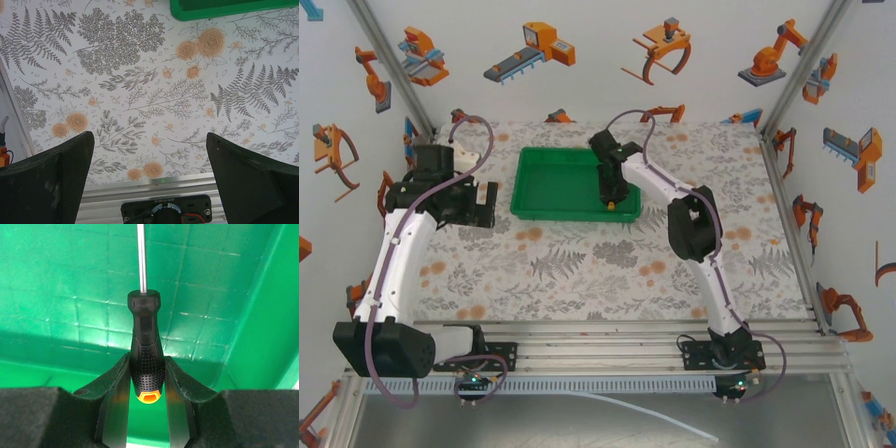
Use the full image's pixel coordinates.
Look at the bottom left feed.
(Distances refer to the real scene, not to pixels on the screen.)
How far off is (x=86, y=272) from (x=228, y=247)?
0.353ft

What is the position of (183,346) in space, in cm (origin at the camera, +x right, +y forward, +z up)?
(3.1, 17.1, -1.0)

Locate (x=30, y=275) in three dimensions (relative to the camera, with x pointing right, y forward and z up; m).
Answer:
(-0.097, 0.147, 0.048)

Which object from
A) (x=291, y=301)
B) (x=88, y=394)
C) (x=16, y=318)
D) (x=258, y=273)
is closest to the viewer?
(x=88, y=394)

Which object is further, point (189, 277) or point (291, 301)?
point (189, 277)

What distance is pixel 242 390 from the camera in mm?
34

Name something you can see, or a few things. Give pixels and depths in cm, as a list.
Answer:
- screwdriver (146,341): 12.1 cm

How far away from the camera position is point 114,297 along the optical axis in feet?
0.499

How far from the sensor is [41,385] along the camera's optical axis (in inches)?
7.15

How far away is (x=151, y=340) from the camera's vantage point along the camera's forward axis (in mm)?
122

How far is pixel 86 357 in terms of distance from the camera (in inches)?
7.25

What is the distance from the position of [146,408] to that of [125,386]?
84 mm

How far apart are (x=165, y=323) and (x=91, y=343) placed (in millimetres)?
74

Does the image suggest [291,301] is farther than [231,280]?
No

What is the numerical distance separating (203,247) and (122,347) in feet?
0.357

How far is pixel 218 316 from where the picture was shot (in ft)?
0.508

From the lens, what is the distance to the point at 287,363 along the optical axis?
10.8cm

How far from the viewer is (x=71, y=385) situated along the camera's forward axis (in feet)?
0.590
